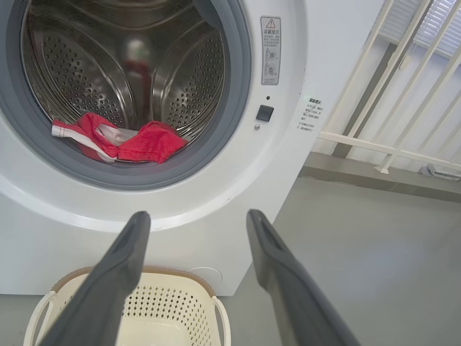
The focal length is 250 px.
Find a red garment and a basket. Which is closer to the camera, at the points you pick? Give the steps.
Red garment: at (157, 141), depth: about 44.3 cm
Basket: at (168, 321), depth: about 52.1 cm
Compare the depths: 44.3 < 52.1
Closer: red garment
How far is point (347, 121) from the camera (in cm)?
138.6
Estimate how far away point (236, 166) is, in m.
0.411
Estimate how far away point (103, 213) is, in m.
0.424
